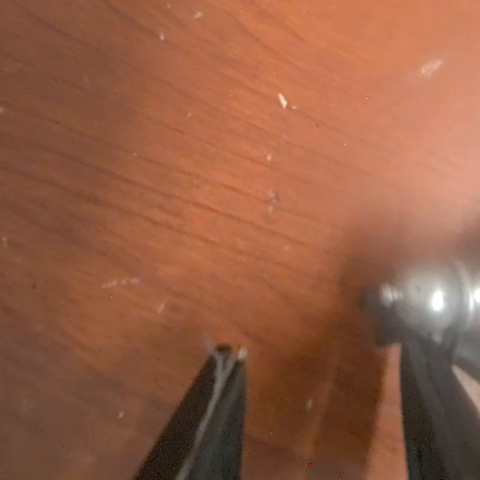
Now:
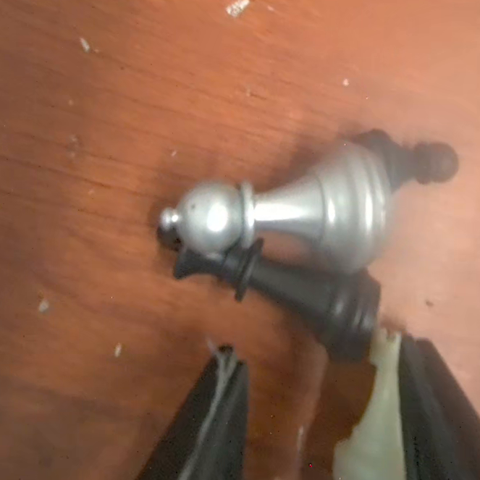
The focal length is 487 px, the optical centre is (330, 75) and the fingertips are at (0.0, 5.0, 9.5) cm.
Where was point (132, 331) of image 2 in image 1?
[323, 387]
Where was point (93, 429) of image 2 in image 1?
[288, 477]
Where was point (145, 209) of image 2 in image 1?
[337, 268]
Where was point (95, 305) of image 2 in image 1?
[289, 358]
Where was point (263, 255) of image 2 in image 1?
[469, 335]
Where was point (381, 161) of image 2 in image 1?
out of view
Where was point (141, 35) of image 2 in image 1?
[336, 93]
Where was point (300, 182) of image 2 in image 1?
out of view
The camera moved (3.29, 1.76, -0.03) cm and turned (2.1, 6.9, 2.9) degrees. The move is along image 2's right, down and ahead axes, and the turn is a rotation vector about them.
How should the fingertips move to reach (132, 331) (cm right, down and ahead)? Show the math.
In image 1: (323, 387)
Lens distortion: small
With the camera's turn undone = (323, 387) rotated by (-2.1, -6.9, -2.9) degrees = (280, 417)
Disparity in x = 280 − 132 = 148 px
Pixels from centre = 280 − 330 = -50 px
Depth = (focal length × move right − pixels from centre × move ahead) ÷ disparity = (487 × 3.29 − (-50) × (-0.03)) ÷ 148 = (1602.23 − 1.5) ÷ 148 = 1600.73 ÷ 148 = 10.8 cm
Right of the camera ≈ -4.4 cm
Down from the camera ≈ 5.3 cm
From the fingertips = (right, down, depth) − fingertips = (-4.4, 5.3, 10.8) − (0.0, 5.0, 9.5) = (-4.4, 0.3, 1.3) cm
Between the fingers? maybe
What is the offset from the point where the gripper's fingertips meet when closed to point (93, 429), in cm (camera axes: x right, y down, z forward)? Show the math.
In image 1: (288, 477)
Lens distortion: small
With the camera's turn undone = (288, 477) rotated by (-2.1, -6.9, -2.9) degrees = (248, 518)
Disparity in x = 248 − 93 = 155 px
Pixels from centre = 248 − 330 = -82 px
Depth = (focal length × move right − pixels from centre × move ahead) ÷ disparity = (487 × 3.29 − (-82) × (-0.03)) ÷ 155 = (1602.23 − 2.46) ÷ 155 = 1599.77 ÷ 155 = 10.3 cm
Right of the camera ≈ -5.0 cm
Down from the camera ≈ 7.0 cm
From the fingertips = (right, down, depth) − fingertips = (-5.0, 7.0, 10.3) − (0.0, 5.0, 9.5) = (-5.0, 2.0, 0.8) cm
Between the fingers? no
